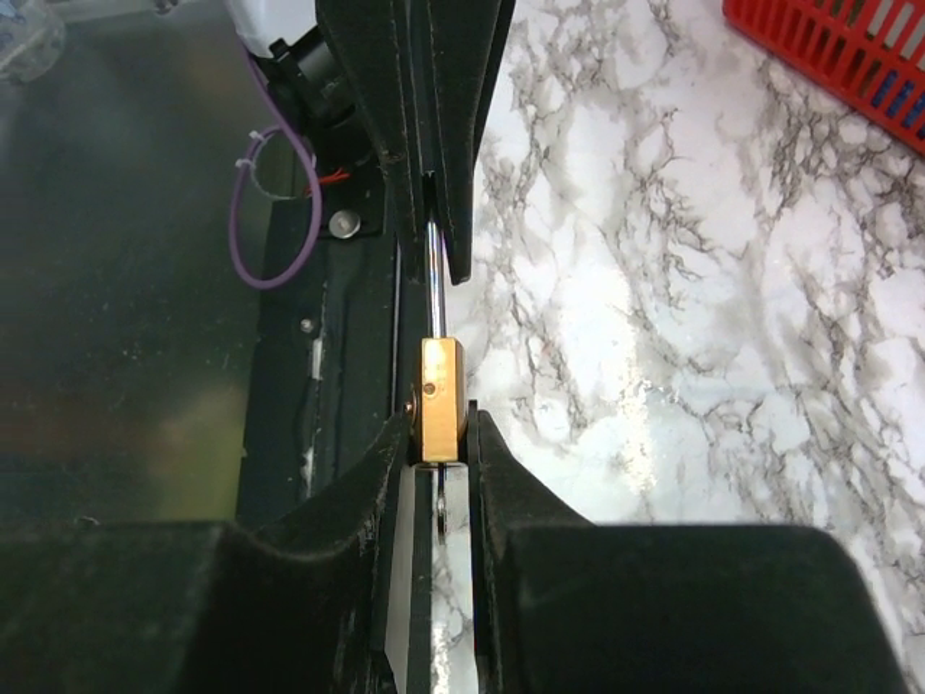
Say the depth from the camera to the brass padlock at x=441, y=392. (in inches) The estimated depth of the brass padlock at x=441, y=392 from the camera is 5 in.
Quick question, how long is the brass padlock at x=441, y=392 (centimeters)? Judging from the image, the brass padlock at x=441, y=392 is about 3 cm long.
